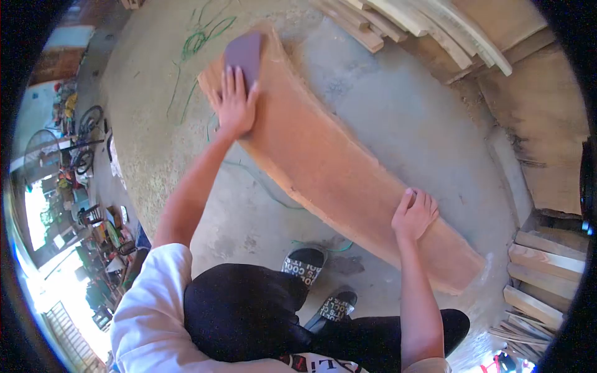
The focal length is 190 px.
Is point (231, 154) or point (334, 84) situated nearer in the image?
point (334, 84)

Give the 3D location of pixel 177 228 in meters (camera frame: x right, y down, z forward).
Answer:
(-0.226, 0.078, 0.281)

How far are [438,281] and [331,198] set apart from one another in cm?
44.4

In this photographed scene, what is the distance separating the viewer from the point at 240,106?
0.38m

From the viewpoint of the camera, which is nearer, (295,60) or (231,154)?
(295,60)

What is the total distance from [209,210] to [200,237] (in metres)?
0.14

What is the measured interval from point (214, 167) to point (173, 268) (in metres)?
0.22

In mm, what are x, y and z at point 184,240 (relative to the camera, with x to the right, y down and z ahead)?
(-215, 100, 285)

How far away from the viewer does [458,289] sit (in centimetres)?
42.3

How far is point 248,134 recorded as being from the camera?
43.4 centimetres

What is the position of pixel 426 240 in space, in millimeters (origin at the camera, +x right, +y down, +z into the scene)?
(319, 146, 409)

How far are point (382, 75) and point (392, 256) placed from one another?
0.47 meters

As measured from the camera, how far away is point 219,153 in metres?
0.36

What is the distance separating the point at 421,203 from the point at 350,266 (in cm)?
31.6

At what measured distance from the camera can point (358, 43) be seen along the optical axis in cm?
38.7

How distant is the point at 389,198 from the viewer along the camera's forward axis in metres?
0.40

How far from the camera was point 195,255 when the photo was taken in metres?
0.67

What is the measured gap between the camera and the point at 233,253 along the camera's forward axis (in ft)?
2.02

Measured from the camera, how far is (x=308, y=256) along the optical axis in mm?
533

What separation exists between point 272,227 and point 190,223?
0.938 feet
